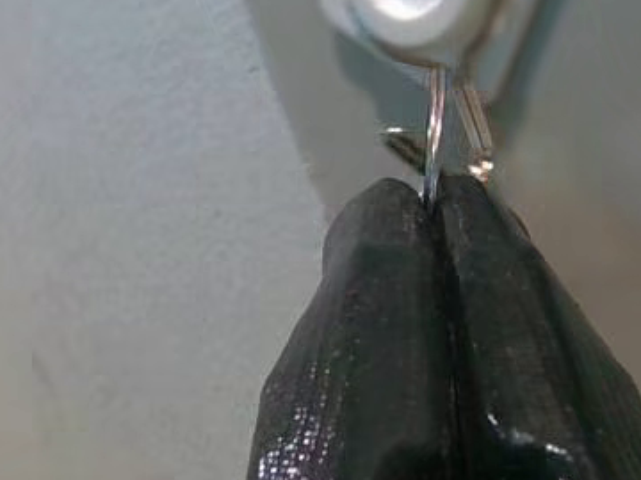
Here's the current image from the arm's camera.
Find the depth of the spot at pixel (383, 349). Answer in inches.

2.5

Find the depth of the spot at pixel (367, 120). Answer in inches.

5.1

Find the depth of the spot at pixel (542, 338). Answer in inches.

2.5

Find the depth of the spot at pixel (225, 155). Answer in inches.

6.7

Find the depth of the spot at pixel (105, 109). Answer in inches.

8.1

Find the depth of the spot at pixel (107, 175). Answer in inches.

8.6

